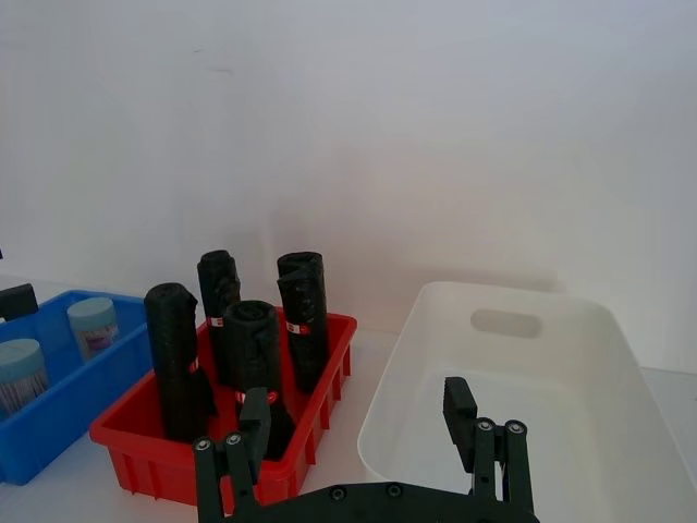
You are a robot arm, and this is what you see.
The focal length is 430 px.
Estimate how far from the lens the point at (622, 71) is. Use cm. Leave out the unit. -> 43.4
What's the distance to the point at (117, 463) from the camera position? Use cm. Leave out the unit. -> 35.8
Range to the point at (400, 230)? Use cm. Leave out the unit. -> 56.4
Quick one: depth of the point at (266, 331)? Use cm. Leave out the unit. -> 33.0
